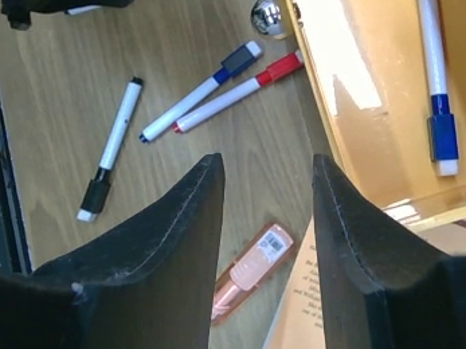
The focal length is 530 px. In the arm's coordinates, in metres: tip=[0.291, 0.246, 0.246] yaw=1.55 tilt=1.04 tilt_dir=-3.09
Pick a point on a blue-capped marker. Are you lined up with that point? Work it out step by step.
Blue-capped marker: at (250, 51)
Spot straight below the gripper: (317, 178)
Gap right in the image ~ -0.046 m
Gap up in the image ~ 0.091 m
Image right, in the arm's axes = (cos(yaw), sin(yaw)) = (cos(1.55), sin(1.55)) = (0.021, 1.000)
Image up, in the arm's axes = (-sin(yaw), cos(yaw)) = (-1.000, 0.021)
Move = gap right * image right + gap up * image up = -0.046 * (0.021, 1.000) + 0.091 * (-1.000, 0.021) = (-0.092, -0.044) m
Goal = tip + move = (0.291, 0.246) + (-0.092, -0.044) = (0.199, 0.202) m
Distance to move = sqrt((-0.092)**2 + (-0.044)**2) = 0.102 m
Lined up (within 0.02 m)? 0.102 >= 0.02, so no
